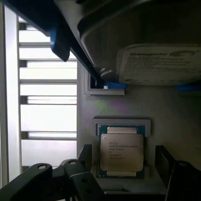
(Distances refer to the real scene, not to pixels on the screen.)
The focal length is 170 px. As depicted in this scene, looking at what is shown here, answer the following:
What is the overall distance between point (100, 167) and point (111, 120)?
1.89 inches

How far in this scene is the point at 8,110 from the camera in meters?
0.189

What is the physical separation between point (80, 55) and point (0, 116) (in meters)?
0.161

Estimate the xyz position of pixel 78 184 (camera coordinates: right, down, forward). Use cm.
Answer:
(-1.0, 3.9, 7.7)

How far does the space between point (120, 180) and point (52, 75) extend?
135mm

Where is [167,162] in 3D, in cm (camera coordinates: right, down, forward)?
(4.7, 4.3, 11.1)

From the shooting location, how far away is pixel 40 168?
3.71 inches

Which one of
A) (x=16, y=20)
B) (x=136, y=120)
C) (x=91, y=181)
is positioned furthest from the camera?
(x=16, y=20)

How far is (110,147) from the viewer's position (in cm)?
15.9

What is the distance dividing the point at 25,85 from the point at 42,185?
0.126 meters

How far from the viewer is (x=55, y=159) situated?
0.186m

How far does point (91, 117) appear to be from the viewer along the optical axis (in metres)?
0.174

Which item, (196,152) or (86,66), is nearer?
(86,66)

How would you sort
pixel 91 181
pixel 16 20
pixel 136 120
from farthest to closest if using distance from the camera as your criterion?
pixel 16 20, pixel 136 120, pixel 91 181

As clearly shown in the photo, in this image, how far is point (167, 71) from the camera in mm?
89

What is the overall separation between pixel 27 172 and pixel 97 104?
9.6 centimetres

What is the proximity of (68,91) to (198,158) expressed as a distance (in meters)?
0.155

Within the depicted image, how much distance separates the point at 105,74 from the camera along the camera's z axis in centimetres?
10.4

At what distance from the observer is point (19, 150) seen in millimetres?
188

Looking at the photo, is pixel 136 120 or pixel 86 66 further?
pixel 136 120

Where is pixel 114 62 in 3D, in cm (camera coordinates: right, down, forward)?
(0.6, -1.7, 7.2)

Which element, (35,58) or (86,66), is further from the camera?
(35,58)

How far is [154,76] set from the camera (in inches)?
4.09
